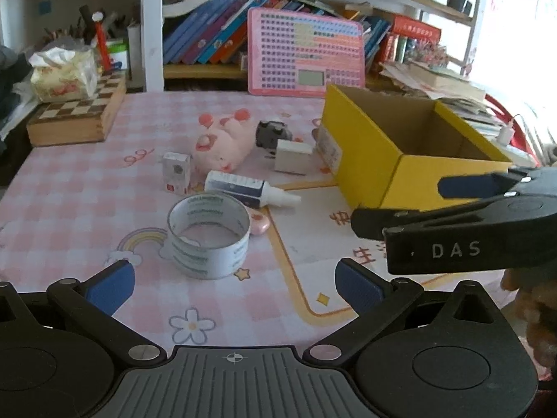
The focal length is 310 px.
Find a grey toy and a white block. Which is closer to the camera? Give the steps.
Grey toy: pixel (270, 130), depth ~ 48.4 cm
White block: pixel (293, 156), depth ~ 43.6 cm
Depths: 43.6 < 48.4
Closer: white block
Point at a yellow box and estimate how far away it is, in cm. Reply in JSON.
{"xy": [401, 164], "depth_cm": 29.0}
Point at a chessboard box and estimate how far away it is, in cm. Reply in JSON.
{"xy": [86, 121], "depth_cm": 46.7}
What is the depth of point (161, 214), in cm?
36.6
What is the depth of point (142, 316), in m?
0.256
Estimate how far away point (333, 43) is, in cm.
70.8
